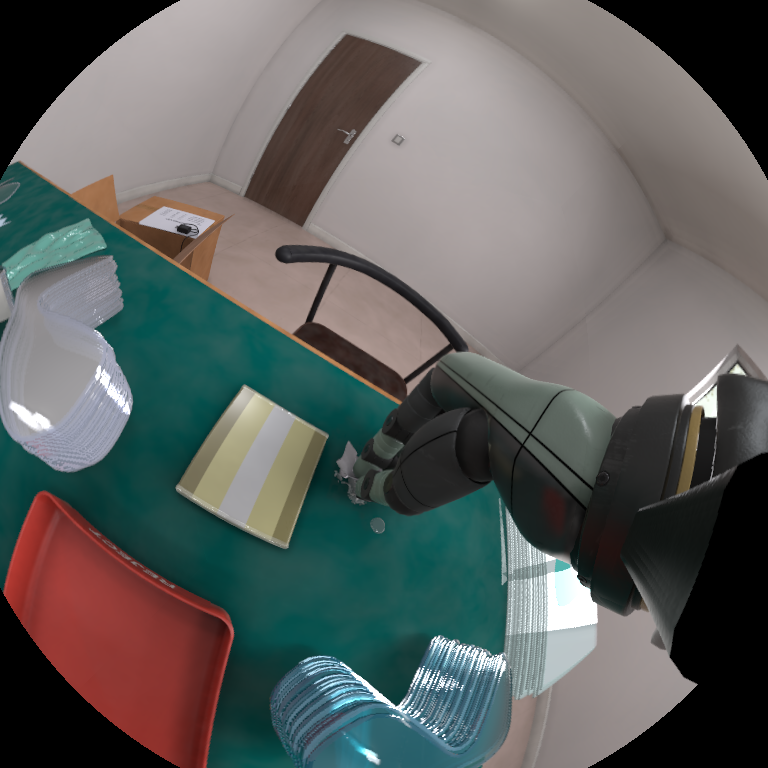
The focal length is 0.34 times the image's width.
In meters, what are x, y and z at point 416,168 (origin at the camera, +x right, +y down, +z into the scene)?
(0.272, -1.805, 1.664)

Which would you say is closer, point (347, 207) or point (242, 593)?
point (242, 593)

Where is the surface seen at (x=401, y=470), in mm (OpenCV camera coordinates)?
(8, 38, 112)

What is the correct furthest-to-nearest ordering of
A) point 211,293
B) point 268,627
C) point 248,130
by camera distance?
1. point 248,130
2. point 211,293
3. point 268,627

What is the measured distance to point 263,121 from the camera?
53.98 inches

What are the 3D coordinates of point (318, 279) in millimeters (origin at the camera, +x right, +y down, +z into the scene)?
(-476, -760, 1763)

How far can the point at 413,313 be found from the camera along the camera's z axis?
2336mm

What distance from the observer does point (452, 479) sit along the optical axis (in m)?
0.09

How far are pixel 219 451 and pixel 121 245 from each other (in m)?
0.29

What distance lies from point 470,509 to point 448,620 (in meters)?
0.13

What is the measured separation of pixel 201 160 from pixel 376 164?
1.76m

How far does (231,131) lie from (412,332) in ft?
9.26

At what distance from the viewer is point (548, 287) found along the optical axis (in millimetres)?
2133

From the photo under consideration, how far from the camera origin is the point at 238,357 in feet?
0.66

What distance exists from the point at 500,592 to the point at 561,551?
25.3 cm

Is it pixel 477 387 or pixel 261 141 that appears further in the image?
pixel 261 141

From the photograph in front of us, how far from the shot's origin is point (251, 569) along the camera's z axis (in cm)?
11.9

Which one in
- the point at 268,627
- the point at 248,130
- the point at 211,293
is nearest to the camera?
the point at 268,627

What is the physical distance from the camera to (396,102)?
4.096 feet

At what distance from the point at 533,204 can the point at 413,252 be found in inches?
48.30

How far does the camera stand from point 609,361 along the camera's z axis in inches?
68.62

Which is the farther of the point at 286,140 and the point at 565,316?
the point at 565,316

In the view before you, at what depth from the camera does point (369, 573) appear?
0.16m
